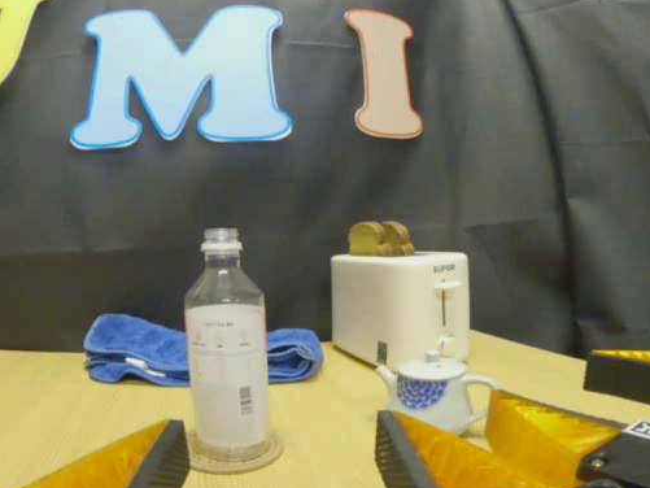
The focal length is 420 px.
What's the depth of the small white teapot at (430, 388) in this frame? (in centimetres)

30.9 cm

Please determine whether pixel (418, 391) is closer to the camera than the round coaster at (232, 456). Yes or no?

no

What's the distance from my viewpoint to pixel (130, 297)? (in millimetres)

572 mm

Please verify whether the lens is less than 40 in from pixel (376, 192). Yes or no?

yes

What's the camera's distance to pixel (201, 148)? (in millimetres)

613 mm

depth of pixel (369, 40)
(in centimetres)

71.7 cm

